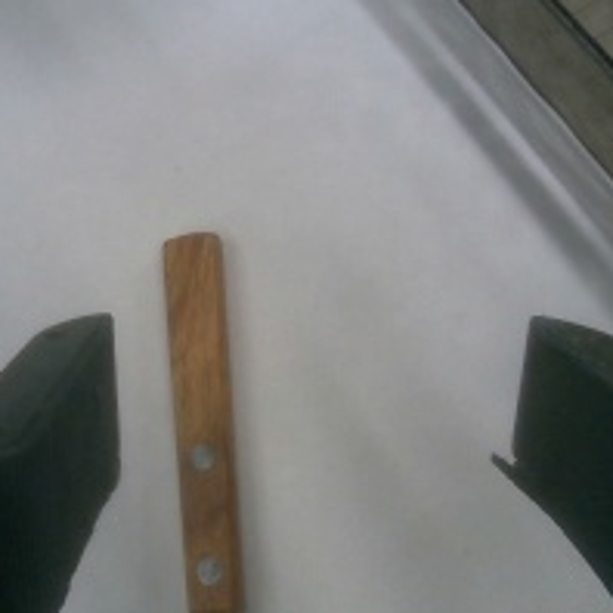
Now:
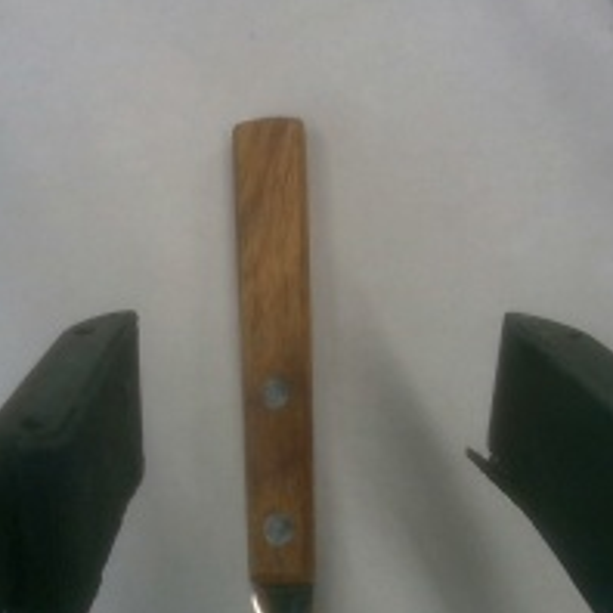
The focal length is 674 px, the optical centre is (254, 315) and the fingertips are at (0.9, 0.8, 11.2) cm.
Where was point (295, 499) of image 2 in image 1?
[223, 544]
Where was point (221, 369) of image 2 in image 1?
[160, 442]
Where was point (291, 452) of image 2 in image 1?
[217, 504]
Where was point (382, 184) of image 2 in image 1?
[286, 279]
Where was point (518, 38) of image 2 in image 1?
[389, 159]
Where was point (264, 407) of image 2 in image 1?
[194, 469]
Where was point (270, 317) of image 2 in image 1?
[197, 394]
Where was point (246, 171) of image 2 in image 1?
[173, 277]
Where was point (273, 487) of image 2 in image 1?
[204, 535]
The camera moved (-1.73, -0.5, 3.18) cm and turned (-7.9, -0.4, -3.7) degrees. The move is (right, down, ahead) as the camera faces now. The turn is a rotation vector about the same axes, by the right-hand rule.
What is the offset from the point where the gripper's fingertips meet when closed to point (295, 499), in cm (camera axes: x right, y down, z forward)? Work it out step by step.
Match in image 1: (223, 544)
Lens distortion: small
With the camera's turn undone = (223, 544) rotated by (7.9, 0.4, 3.7) degrees = (217, 442)
Disparity in x = 217 - 295 = -78 px
Pixels from centre = 217 - 254 = -37 px
Depth = (focal length × move right - pixels from centre × move ahead) / disparity = (674 × (-1.73) - (-37) × 3.18) / (-78) = (-1166.02 - (-117.66)) / (-78) = -1048.36 / (-78) = 13.4 cm
Right of the camera = (x - centre x) × depth / focal length = (295 - 254) × 13.4 / 674 = 0.8 cm
Down from the camera = (y - centre y) × depth / focal length = (499 - 315) × 13.4 / 674 = 3.7 cm
From the fingertips = (right, down, depth) - fingertips = (0.8, 3.7, 13.4) - (0.9, 0.8, 11.2) = (-0.1, 2.9, 2.2) cm
Is that point where the fingertips would close? no
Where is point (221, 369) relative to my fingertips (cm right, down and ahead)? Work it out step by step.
Match in image 1: (160, 442)
Lens distortion: small
With the camera's turn undone = (160, 442) rotated by (7.9, 0.4, 3.7) degrees = (161, 342)
Disparity in x = 161 - 221 = -60 px
Pixels from centre = 161 - 254 = -93 px
Depth = (focal length × move right - pixels from centre × move ahead) / disparity = (674 × (-1.73) - (-93) × 3.18) / (-60) = (-1166.02 - (-295.74)) / (-60) = -870.28 / (-60) = 14.5 cm
Right of the camera = (x - centre x) × depth / focal length = (221 - 254) × 14.5 / 674 = -0.7 cm
Down from the camera = (y - centre y) × depth / focal length = (369 - 315) × 14.5 / 674 = 1.2 cm
From the fingertips = (right, down, depth) - fingertips = (-0.7, 1.2, 14.5) - (0.9, 0.8, 11.2) = (-1.6, 0.4, 3.3) cm
Is that point where the fingertips would close? no
